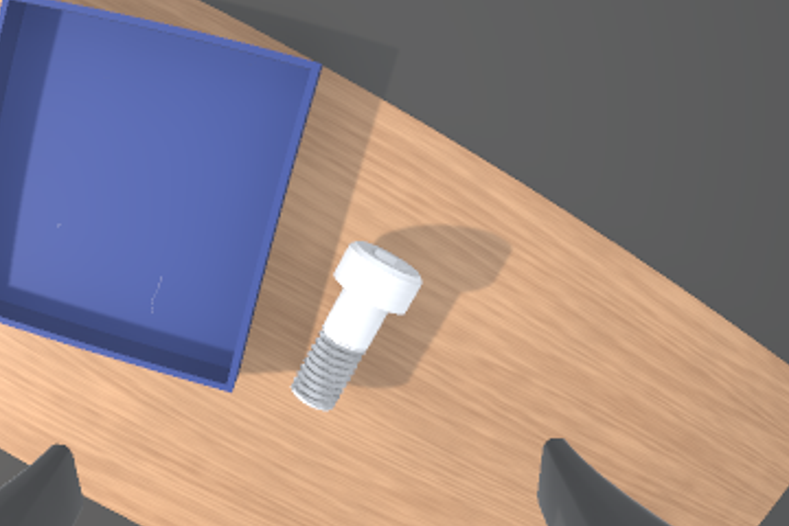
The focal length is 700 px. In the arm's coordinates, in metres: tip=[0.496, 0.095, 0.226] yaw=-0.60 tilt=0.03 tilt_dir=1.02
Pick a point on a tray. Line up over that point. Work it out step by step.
Tray: pixel (128, 185)
Spot straight below the gripper: (325, 282)
Gap right in the picture ≈ -0.078 m
Gap up in the picture ≈ 0.043 m
Picture right, in the arm's axes = (cos(yaw), sin(yaw)) = (cos(-0.60), sin(-0.60)) = (0.825, -0.565)
Picture up, in the arm's axes = (-sin(yaw), cos(yaw)) = (0.565, 0.825)
Move = gap right × picture right + gap up × picture up = -0.078 × (0.825, -0.565) + 0.043 × (0.565, 0.825) = (-0.040, 0.080) m
Goal = tip + move = (0.496, 0.095) + (-0.040, 0.080) = (0.456, 0.175) m
Distance to move = √((-0.040)² + 0.080²) = 0.089 m
Already lined up (within 0.02 m)? 0.089 ≥ 0.02, so no
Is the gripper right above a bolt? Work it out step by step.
Bolt: pixel (353, 321)
Spot straight below the gripper: (325, 282)
Gap right in the picture ≈ 0.011 m
Gap up in the picture ≈ -0.008 m
Picture right, in the arm's axes = (cos(yaw), sin(yaw)) = (cos(-0.60), sin(-0.60)) = (0.825, -0.565)
Picture up, in the arm's axes = (-sin(yaw), cos(yaw)) = (0.565, 0.825)
Move = gap right × picture right + gap up × picture up = 0.011 × (0.825, -0.565) + (-0.008) × (0.565, 0.825) = (0.005, -0.013) m
Goal = tip + move = (0.496, 0.095) + (0.005, -0.013) = (0.501, 0.082) m
Distance to move = √(0.005² + (-0.013)²) = 0.014 m
Lined up (within 0.02 m)? 0.014 < 0.02, so yes
